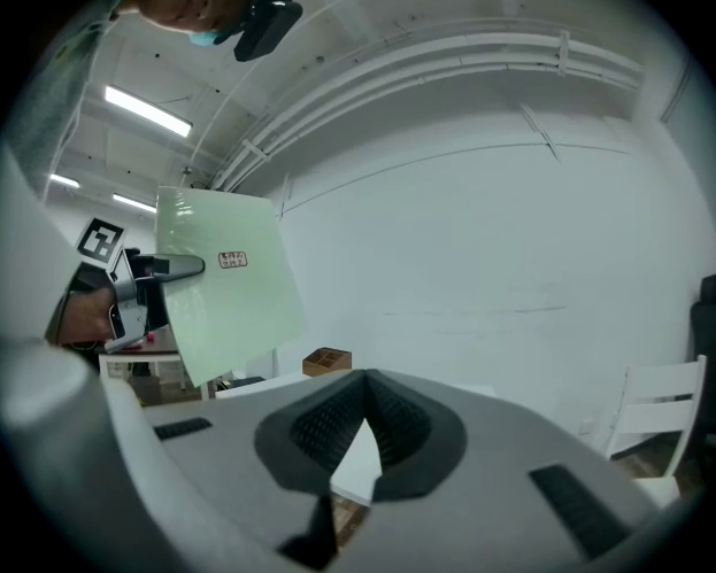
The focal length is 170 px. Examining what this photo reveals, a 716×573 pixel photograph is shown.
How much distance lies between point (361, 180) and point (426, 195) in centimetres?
58.7

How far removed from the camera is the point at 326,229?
4.600ft

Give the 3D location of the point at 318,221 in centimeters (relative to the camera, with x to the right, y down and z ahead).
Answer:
(-35.0, -58.3, 147.0)

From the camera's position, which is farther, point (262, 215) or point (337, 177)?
point (337, 177)

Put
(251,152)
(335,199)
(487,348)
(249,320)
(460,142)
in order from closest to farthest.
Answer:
(249,320)
(487,348)
(460,142)
(335,199)
(251,152)

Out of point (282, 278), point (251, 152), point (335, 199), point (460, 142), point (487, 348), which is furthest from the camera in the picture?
point (251, 152)

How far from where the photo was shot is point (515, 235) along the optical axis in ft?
2.359

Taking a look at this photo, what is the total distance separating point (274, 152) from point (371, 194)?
4.589ft

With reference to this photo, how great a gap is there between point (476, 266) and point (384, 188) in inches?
33.20

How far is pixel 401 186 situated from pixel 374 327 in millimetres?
994

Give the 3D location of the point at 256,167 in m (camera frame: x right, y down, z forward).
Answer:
(-1.316, -1.539, 1.796)

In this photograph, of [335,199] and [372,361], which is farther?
[335,199]

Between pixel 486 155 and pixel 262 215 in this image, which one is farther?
pixel 486 155

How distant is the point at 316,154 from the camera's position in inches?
70.47

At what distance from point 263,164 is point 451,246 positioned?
133.33 inches

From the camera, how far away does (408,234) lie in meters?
1.039

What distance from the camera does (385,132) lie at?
131.7 centimetres

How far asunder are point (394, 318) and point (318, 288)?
2.118 ft

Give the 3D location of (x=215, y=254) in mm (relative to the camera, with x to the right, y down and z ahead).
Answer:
(-229, -51, 232)

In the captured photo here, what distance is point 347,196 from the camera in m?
1.345

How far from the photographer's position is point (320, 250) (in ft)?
4.589

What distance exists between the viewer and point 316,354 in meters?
0.892

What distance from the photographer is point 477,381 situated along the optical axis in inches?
28.58
